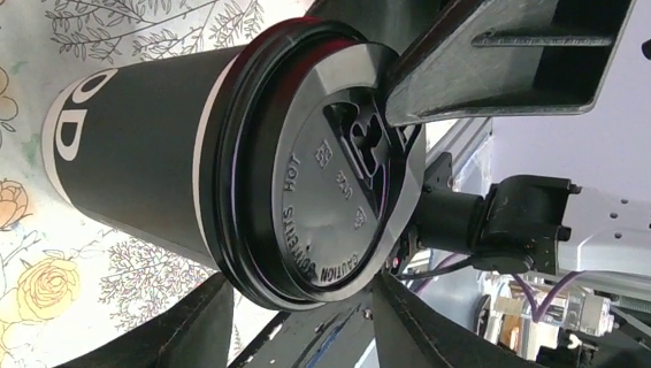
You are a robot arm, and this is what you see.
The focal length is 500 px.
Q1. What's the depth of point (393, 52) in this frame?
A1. 150 mm

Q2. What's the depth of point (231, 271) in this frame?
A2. 123 mm

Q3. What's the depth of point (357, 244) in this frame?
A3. 148 mm

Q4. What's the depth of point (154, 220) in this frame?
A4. 142 mm

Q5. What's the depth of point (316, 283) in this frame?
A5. 134 mm

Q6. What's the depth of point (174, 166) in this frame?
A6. 130 mm

